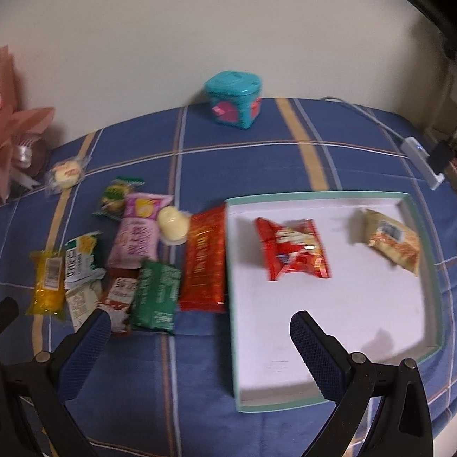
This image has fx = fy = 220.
<question>Before the grasp: does the green packet at (154, 303) fit within a 0.9 inches grip aperture? Yes or no?</question>
<answer>no</answer>
<question>I'd like the distance from the camera to the green packet at (154, 303). No need to be exact.</question>
<answer>About 8 inches from the camera.</answer>
<question>Camera-to-red packet at (203, 272) range? No need to be exact.</question>
<answer>Roughly 9 inches from the viewpoint.</answer>
<question>What's the physical length of the green packet at (154, 303)? No need to be exact.</question>
<answer>Best guess, 3 inches.</answer>
